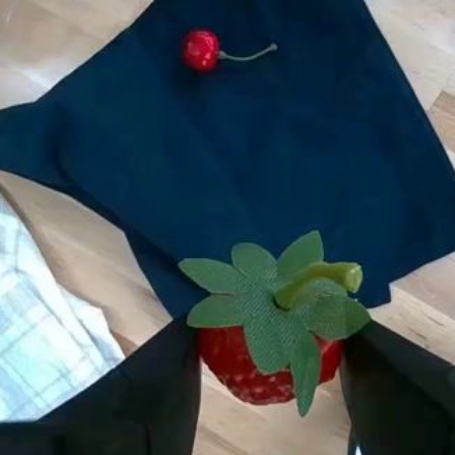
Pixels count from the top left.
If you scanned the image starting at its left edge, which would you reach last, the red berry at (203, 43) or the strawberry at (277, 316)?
The strawberry
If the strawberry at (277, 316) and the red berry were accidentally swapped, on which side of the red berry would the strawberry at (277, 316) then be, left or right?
Left
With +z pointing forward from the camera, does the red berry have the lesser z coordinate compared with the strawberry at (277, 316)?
No
